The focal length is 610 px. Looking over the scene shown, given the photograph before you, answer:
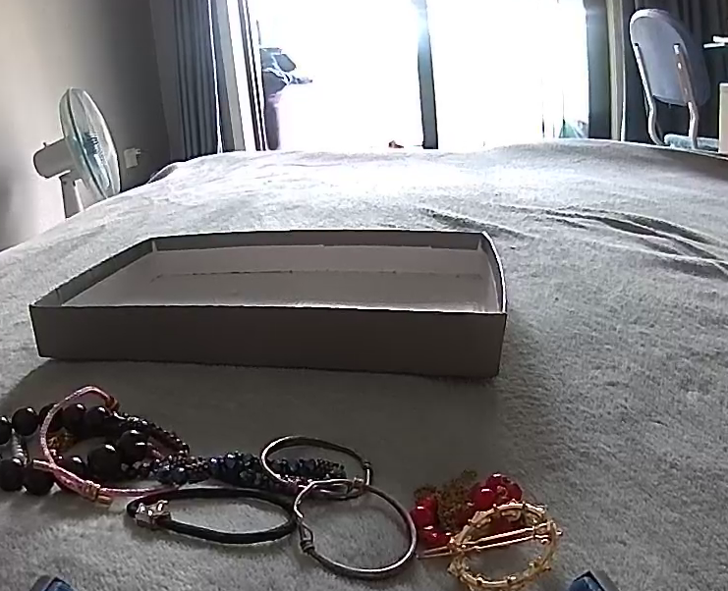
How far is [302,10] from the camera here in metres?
2.967

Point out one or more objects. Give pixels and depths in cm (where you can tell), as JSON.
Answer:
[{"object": "small gold round hair clip", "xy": [506, 549], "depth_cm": 19.5}, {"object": "metal clasp", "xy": [153, 513], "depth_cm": 19.2}, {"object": "thin silver metal bangle", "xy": [359, 544]}, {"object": "dark blue beaded strand", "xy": [226, 467]}]

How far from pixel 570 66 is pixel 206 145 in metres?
1.719

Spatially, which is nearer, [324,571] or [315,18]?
[324,571]

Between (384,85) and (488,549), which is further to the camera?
(384,85)

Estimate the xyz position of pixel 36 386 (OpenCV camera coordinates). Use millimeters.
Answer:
(-197, 48, 325)

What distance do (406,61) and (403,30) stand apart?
0.529ft

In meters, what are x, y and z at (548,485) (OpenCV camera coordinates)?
(0.076, 0.074, 0.230)

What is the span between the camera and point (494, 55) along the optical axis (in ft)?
8.921

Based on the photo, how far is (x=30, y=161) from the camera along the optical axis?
1894 millimetres

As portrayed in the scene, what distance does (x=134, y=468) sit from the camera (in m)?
0.235

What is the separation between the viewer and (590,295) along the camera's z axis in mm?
435

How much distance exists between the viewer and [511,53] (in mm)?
2684

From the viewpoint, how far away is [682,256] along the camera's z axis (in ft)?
1.776

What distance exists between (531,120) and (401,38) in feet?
2.450

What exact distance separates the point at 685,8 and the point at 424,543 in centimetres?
262.1

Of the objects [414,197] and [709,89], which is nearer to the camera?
[414,197]

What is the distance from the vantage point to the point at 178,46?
2.557 meters
